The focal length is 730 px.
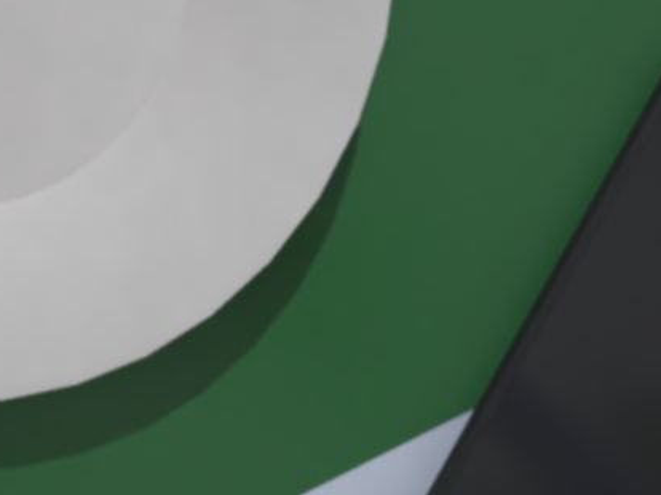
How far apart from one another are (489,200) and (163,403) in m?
0.092

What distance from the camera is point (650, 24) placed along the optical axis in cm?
16.8

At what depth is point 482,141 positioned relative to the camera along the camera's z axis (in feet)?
0.558

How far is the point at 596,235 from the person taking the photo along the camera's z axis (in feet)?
0.544

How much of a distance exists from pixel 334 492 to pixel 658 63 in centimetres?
12.6

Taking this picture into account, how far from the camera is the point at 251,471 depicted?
0.587ft

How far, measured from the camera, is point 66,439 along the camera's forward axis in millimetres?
176

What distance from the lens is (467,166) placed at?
0.560 ft

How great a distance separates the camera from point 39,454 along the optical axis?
17.6cm

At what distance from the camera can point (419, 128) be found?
0.169 metres

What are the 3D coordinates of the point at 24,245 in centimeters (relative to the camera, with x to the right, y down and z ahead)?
(-6.9, -0.1, 16.1)

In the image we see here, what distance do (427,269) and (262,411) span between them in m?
0.053

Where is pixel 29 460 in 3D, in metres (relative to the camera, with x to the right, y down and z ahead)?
(-0.076, 0.054, 0.176)
